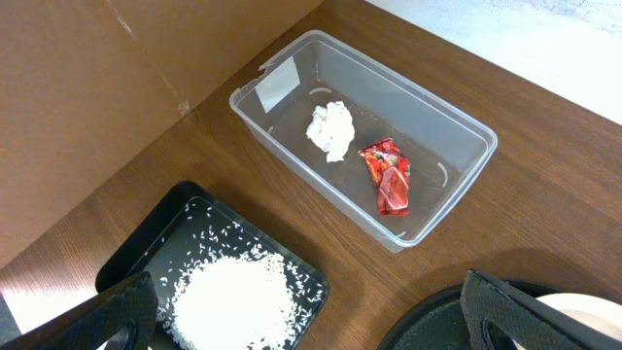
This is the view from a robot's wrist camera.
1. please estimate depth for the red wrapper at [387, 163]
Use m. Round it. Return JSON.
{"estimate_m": 0.44}
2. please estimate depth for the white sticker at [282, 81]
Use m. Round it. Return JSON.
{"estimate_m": 0.51}
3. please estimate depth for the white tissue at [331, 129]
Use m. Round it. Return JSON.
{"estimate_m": 0.48}
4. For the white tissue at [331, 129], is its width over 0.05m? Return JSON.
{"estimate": true}
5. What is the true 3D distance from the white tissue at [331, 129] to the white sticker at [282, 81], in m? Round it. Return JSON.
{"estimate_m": 0.12}
